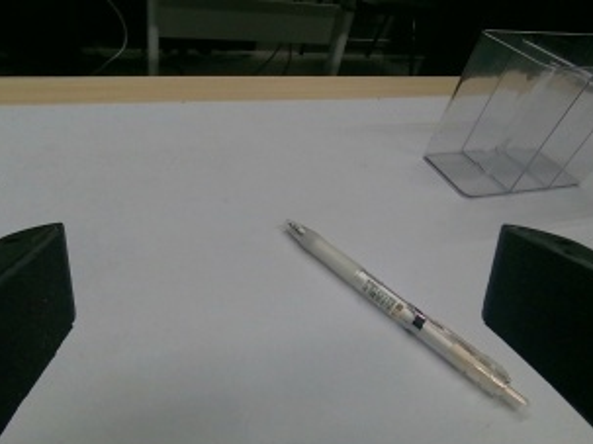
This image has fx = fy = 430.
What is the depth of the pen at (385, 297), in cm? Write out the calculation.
Actual size: about 15.0 cm
Edges: (286, 223), (526, 403)
Size in pixels = sqrt((526 - 286)^2 + (403 - 223)^2) = 300 px
Depth = focal length * actual size / size in pixels = 430 * 15.0 / 300 = 21.5 cm
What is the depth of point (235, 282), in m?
0.228
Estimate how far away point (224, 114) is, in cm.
36.2
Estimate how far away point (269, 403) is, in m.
0.182
